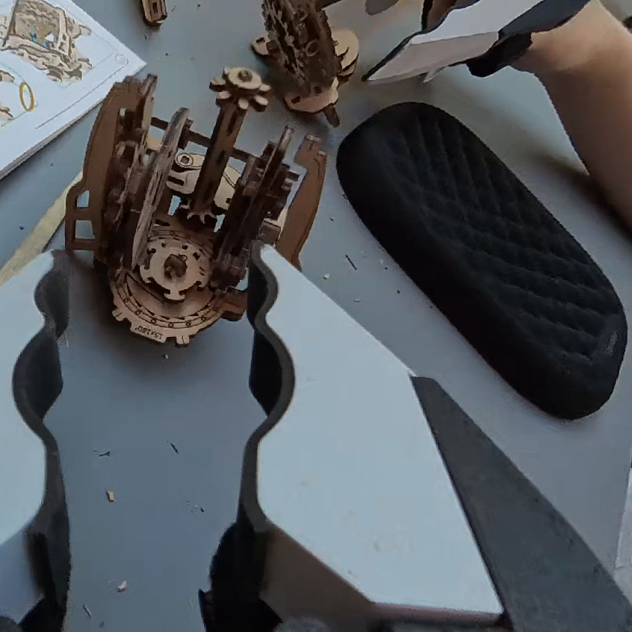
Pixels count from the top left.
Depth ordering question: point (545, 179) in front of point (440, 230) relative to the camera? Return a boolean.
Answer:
False
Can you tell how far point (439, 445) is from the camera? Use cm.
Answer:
8.8 cm
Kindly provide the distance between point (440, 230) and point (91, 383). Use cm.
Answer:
19.3 cm
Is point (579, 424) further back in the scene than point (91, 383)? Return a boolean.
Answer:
True
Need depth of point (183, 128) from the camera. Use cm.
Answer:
18.3 cm
